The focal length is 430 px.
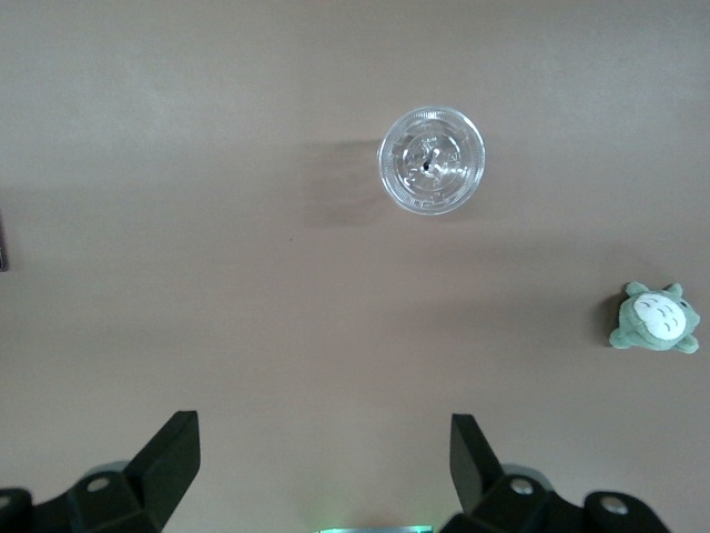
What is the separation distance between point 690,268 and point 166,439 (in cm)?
68.8

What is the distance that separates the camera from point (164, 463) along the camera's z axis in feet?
0.400

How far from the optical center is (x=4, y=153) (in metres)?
0.509

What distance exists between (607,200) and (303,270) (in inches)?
15.97

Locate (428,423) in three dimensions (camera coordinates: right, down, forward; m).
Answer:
(0.104, 0.228, 0.628)

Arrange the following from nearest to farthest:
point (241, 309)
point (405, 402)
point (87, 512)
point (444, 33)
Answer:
point (87, 512) → point (444, 33) → point (241, 309) → point (405, 402)

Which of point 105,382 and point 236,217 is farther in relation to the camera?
point 105,382

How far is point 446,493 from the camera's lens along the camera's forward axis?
66.2 cm

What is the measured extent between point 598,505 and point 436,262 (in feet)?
1.564

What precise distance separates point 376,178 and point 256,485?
1.596 feet

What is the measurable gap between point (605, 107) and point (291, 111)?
385 millimetres

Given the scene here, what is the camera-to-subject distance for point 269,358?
1.938 feet

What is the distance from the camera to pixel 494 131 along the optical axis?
1.727 ft

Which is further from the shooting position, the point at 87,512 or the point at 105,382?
the point at 105,382

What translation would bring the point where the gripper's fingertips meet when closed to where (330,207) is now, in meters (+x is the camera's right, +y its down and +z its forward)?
(-0.024, -0.137, 0.377)

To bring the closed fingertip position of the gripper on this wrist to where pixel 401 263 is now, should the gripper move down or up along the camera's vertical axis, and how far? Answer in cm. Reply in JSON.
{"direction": "up", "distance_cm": 6.6}

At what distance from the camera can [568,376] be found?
61.8 centimetres

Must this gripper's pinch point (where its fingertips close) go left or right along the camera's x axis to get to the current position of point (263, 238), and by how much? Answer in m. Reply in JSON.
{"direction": "left", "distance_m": 0.109}

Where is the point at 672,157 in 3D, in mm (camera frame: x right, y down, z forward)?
(403, -142, 543)

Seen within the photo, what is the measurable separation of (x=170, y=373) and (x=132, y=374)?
0.052 meters

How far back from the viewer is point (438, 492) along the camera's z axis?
661 mm

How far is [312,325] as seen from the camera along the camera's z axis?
581mm

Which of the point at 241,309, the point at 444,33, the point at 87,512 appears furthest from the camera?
the point at 241,309

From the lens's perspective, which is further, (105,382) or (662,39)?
(105,382)

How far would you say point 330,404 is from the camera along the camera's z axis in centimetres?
61.3

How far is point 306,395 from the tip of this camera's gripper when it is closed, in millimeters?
465

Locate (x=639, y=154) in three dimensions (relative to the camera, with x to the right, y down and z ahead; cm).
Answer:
(35.9, -14.4, 54.1)
